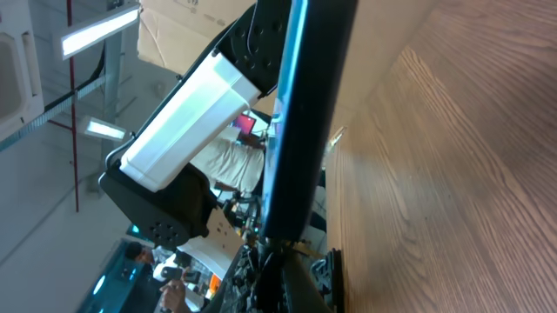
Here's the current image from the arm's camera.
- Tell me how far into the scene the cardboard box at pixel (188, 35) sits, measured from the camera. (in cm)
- around 75 cm
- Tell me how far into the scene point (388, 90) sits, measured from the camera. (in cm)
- around 70 cm
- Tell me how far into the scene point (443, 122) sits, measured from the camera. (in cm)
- around 47 cm
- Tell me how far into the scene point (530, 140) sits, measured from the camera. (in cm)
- around 32 cm
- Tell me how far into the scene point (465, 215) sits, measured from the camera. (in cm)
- around 36 cm
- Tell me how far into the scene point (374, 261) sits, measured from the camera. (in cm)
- around 48 cm
